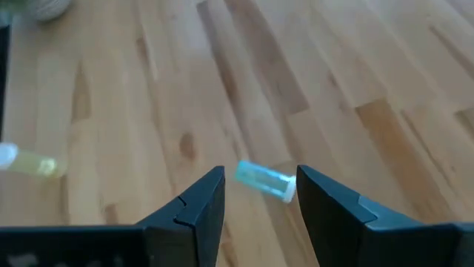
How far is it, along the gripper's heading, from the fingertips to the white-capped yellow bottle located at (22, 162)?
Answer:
Estimated 5.5 in.
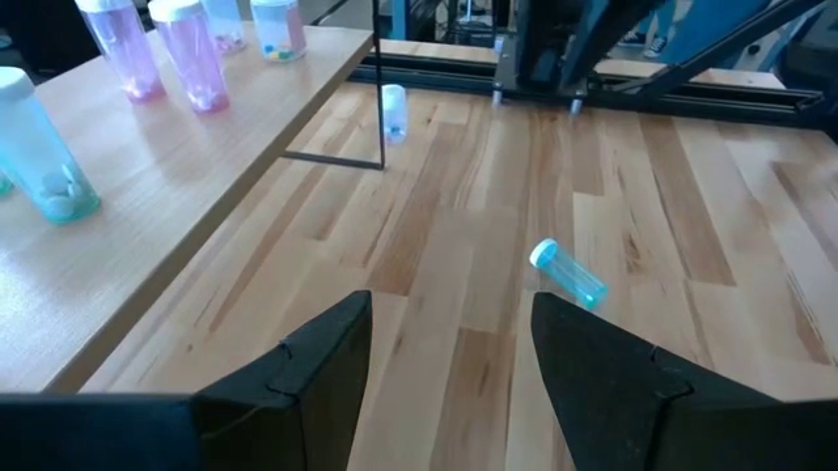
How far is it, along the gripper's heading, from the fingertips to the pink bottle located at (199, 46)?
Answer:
Estimated 6.6 in.
